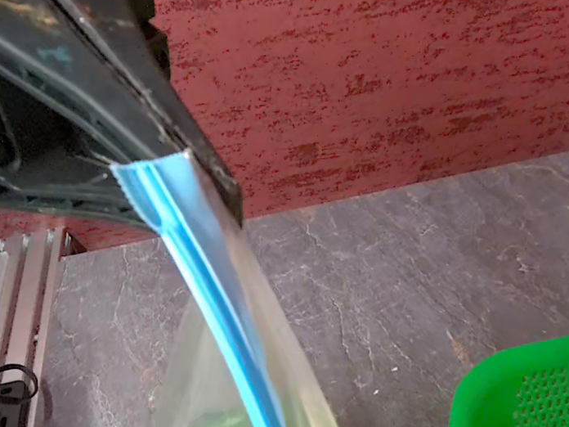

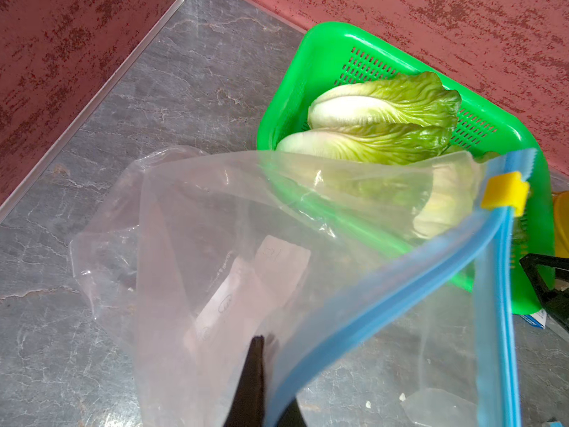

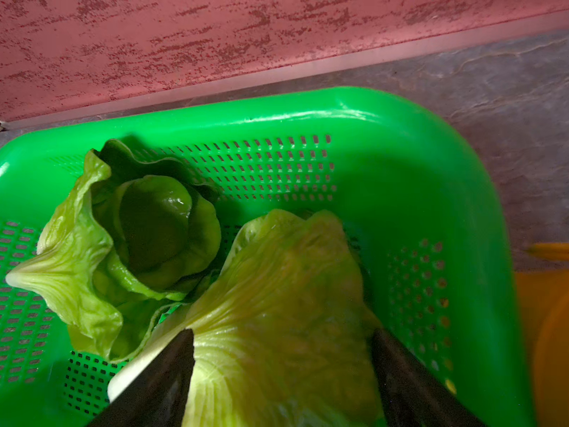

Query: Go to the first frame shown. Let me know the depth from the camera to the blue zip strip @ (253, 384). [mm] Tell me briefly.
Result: 89 millimeters or so.
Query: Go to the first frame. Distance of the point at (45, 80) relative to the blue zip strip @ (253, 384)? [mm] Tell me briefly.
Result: About 70 millimeters apart.
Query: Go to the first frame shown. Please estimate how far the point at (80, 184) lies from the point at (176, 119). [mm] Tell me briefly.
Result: Roughly 38 millimeters in a straight line.
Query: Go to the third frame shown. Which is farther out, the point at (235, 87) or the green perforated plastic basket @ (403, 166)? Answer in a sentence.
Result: It's the point at (235, 87).
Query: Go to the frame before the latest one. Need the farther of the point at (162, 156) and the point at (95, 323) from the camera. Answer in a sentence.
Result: The point at (162, 156) lies farther out.
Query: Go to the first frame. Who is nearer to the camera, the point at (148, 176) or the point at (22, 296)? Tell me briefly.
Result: The point at (148, 176).
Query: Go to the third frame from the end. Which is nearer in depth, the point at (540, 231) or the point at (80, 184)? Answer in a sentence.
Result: The point at (80, 184) is closest.
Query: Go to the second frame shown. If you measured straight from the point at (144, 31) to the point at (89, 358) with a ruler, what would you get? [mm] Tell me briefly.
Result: About 479 millimeters, straight-line.
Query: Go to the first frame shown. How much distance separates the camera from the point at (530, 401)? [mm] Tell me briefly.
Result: Depth: 404 millimeters.
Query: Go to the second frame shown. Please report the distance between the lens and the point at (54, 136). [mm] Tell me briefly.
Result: About 316 millimeters from the camera.
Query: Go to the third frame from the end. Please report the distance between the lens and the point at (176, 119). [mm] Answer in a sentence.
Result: The depth is 118 millimeters.
